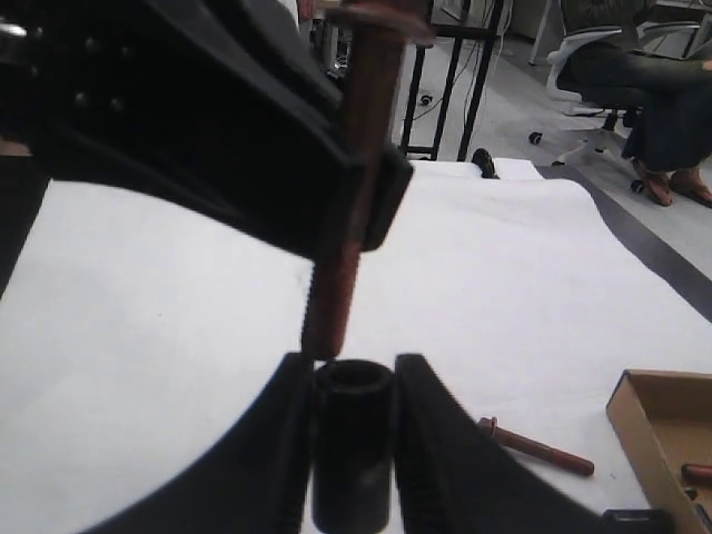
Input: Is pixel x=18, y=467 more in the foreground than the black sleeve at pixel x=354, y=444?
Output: No.
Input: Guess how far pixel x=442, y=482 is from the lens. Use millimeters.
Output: About 71 mm.
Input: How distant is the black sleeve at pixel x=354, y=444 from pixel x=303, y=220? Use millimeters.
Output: About 43 mm.
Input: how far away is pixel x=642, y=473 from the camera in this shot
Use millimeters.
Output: About 346 mm.
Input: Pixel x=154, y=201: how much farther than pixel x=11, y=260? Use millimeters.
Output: About 103 mm.
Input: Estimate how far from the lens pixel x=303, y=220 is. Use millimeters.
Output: About 99 mm.
